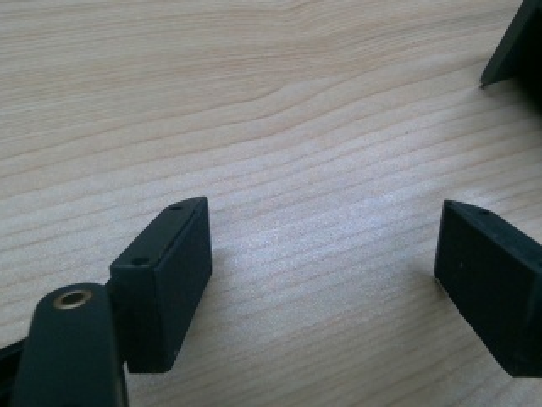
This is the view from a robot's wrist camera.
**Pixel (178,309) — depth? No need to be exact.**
0.07 metres, roughly.

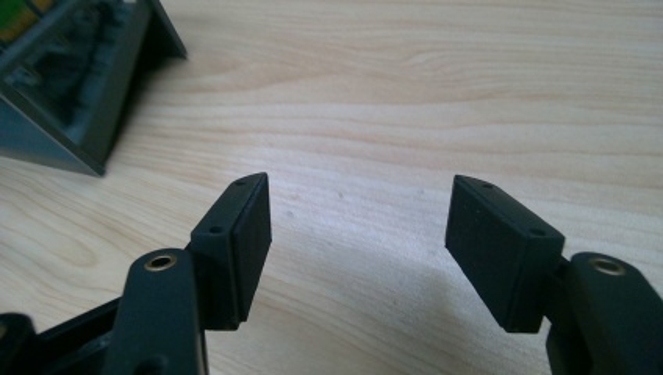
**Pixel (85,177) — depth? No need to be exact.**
0.17 metres, roughly.

